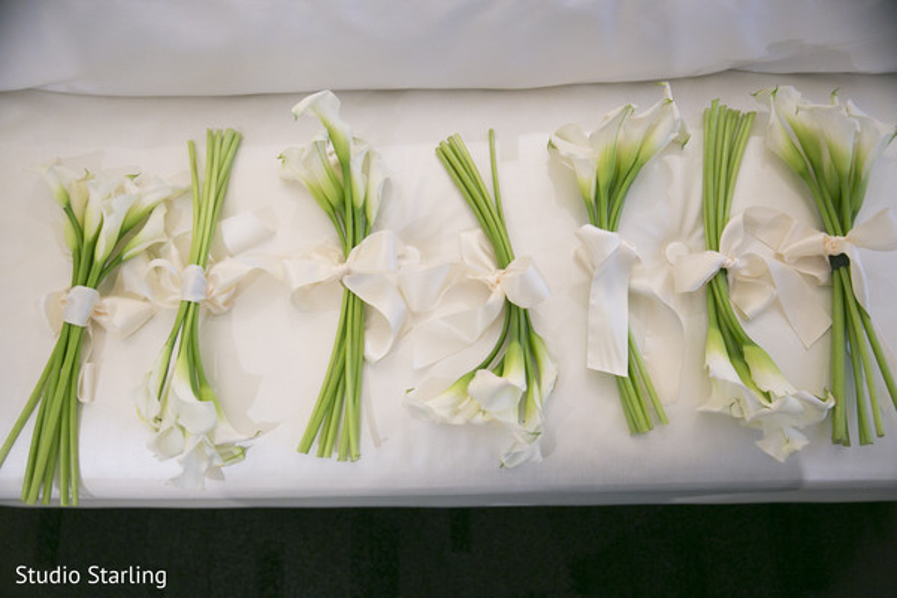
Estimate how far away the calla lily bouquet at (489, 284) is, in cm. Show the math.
Edges: (491, 129), (459, 425)
Actual span ~ 34.4 cm
Span in the image = sqrt((491 - 459)**2 + (425 - 129)**2) = 298 px
Focal length ~ 630 px
Distance = focal length * actual span / span in the image = 630 * 34.4 / 298 = 72.7 cm
